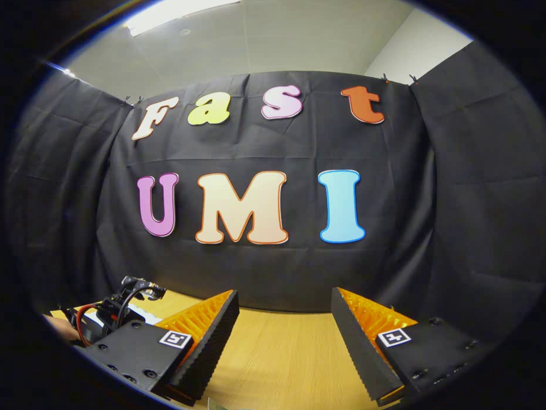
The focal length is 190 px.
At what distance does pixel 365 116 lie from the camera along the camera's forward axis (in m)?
0.69

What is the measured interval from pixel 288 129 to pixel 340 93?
364 millimetres

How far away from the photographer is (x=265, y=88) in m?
0.79

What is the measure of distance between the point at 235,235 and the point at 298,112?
0.65 meters

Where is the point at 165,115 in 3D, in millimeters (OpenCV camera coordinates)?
(-626, -577, 835)

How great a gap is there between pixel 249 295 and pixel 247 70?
1.43 metres

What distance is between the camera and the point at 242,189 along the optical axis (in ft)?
2.38

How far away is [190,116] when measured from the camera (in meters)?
0.81

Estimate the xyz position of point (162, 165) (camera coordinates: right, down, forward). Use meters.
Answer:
(-0.531, -0.216, 0.773)

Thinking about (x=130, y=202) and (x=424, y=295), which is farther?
(x=130, y=202)

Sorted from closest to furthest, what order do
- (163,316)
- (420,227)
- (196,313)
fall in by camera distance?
(196,313) < (163,316) < (420,227)

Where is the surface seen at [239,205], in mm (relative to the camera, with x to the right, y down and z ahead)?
(-128, 4, 715)

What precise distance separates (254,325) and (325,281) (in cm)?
33.1

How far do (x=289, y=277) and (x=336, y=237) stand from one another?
248mm

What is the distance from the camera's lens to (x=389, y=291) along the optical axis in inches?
24.56

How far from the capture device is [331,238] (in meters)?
0.65

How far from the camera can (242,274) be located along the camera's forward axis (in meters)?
0.69

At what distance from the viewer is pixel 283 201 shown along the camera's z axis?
0.71 meters

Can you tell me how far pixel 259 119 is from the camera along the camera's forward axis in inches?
30.33

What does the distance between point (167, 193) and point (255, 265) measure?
49.8 cm

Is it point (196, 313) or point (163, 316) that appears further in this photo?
point (163, 316)

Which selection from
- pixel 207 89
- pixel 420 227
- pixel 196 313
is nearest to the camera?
pixel 196 313

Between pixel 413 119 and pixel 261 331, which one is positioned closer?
pixel 261 331
